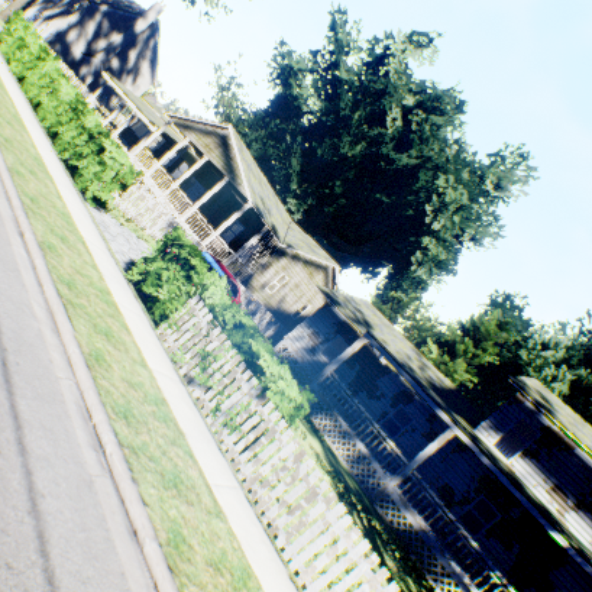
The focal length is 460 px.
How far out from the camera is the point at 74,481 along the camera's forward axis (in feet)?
14.8

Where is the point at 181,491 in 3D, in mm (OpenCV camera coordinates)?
(-1493, 2463, 6046)

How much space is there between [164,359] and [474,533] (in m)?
19.3

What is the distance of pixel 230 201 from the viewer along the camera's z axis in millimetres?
30561

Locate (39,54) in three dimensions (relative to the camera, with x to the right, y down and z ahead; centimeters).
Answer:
(-1039, -979, 1681)

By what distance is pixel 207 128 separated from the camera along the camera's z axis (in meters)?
27.1

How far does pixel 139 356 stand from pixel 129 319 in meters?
1.23

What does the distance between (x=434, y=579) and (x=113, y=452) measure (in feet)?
58.8

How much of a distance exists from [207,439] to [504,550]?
18.8m

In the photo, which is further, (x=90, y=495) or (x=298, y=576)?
(x=298, y=576)

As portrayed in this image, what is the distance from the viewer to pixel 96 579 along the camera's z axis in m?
3.96

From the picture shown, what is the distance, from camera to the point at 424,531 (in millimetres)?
18457

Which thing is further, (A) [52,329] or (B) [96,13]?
(B) [96,13]

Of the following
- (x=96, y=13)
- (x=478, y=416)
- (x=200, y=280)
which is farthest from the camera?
(x=96, y=13)

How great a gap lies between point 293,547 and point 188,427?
2.38 m

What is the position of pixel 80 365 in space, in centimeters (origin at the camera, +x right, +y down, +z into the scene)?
(-285, 90, 589)

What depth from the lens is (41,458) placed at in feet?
14.1

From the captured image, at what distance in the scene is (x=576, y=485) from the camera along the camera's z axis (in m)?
21.9

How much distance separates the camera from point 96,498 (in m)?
4.63

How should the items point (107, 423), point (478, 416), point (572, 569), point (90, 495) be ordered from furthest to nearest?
point (478, 416) → point (572, 569) → point (107, 423) → point (90, 495)

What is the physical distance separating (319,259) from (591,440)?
53.2 ft

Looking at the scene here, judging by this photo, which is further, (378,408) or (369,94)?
(369,94)

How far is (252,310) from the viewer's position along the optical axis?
2703 centimetres
